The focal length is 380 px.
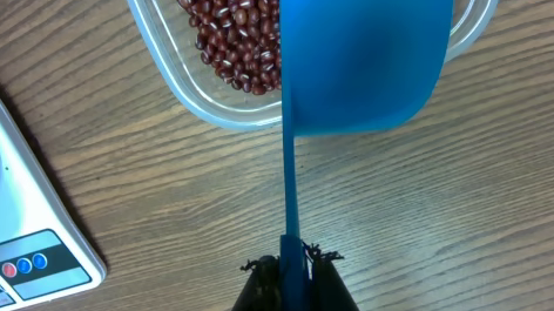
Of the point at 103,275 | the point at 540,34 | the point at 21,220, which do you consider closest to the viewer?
the point at 540,34

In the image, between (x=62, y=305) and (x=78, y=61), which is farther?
(x=62, y=305)

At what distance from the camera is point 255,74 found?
0.208 meters

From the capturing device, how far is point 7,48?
269 mm

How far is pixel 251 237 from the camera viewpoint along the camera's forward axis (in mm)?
297

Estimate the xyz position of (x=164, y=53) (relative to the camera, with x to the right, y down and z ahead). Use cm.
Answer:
(-5.2, -4.8, 18.2)

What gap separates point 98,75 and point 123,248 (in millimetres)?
137

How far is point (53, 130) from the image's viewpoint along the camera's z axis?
287 mm

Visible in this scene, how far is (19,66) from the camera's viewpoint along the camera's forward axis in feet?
0.895

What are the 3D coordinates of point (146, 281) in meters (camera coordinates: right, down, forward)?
(-0.106, 0.102, 0.325)

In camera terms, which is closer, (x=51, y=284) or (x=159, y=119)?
(x=159, y=119)

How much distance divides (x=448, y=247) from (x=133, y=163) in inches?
9.51

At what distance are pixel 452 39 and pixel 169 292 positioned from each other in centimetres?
28.6

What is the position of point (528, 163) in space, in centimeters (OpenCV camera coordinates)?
(17.2, 0.6, 24.7)

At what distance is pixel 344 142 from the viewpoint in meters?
0.260

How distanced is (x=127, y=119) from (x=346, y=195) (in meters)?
0.165

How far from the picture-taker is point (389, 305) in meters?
0.303

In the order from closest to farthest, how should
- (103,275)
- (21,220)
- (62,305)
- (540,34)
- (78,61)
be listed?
(540,34) → (78,61) → (21,220) → (103,275) → (62,305)

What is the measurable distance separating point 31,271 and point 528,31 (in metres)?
0.395

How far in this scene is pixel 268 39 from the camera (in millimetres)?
196

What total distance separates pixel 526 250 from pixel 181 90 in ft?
0.871

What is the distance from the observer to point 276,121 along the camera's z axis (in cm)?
18.6

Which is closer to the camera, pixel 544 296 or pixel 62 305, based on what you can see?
pixel 544 296
